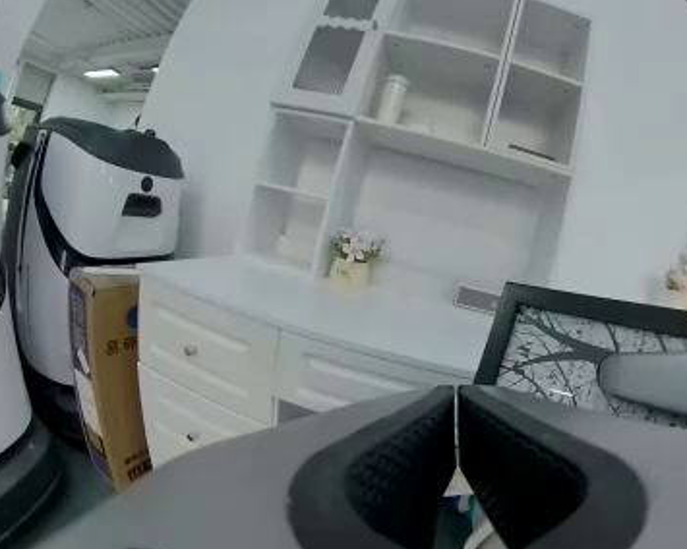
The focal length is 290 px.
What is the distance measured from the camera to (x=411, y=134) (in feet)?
2.612

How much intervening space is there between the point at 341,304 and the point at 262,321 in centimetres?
21.5

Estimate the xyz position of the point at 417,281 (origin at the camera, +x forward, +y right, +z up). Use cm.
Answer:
(105.4, 26.4, -2.7)

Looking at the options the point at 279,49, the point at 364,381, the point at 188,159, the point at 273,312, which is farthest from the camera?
the point at 188,159

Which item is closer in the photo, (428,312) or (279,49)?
(428,312)

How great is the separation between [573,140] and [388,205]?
68.2cm

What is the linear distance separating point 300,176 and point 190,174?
593mm

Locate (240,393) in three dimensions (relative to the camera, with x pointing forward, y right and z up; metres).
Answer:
(0.610, -0.217, -0.239)

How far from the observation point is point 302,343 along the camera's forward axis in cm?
54.3

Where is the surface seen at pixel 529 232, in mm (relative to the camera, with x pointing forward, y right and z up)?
(899, 661, 147)

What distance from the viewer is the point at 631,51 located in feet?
2.046

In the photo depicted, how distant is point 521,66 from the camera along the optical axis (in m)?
0.638

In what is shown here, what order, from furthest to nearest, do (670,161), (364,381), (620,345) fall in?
(670,161)
(364,381)
(620,345)

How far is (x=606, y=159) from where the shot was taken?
0.754 m

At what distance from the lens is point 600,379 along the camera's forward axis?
116 millimetres

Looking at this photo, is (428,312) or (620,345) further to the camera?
(428,312)

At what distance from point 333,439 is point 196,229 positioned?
1.483m

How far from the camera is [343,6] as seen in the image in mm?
788

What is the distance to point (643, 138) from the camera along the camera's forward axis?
0.676 m

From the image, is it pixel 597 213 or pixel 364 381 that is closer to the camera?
pixel 364 381

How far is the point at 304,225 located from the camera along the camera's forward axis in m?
1.181

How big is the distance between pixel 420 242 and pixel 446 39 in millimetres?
828

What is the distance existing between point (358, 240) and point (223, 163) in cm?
80.9
